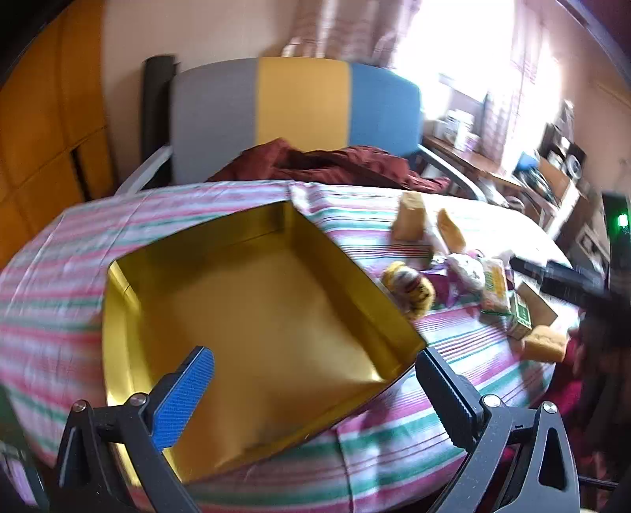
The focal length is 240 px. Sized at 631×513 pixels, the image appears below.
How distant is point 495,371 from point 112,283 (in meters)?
0.497

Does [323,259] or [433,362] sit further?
[323,259]

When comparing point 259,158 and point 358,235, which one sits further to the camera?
point 259,158

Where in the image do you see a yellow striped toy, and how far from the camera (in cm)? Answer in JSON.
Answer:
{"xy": [410, 288], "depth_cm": 25.2}

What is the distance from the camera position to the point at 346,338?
0.839ft

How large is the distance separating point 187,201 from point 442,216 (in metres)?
0.486

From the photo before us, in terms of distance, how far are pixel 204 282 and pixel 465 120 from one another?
58.60 inches

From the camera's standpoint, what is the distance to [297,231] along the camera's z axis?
1.123 ft

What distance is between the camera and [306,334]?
25.5 cm

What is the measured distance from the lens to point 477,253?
361 millimetres

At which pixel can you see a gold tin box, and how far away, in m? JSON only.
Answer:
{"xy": [252, 320], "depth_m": 0.261}

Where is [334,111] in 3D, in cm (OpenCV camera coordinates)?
(8.6, -68.2, 83.4)

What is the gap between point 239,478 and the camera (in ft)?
0.470

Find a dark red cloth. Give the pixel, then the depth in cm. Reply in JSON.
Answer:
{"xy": [327, 162], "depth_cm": 60.9}

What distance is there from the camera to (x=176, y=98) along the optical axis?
67.9 centimetres

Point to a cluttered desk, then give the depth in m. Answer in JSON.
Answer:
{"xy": [493, 166], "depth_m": 1.050}

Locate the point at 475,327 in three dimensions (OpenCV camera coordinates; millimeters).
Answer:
(222, 70, 275)

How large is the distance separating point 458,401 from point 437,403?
0.048ft

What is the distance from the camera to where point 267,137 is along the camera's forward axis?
0.857 m

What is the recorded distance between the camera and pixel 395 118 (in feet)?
2.897

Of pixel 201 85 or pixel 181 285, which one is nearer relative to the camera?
pixel 181 285
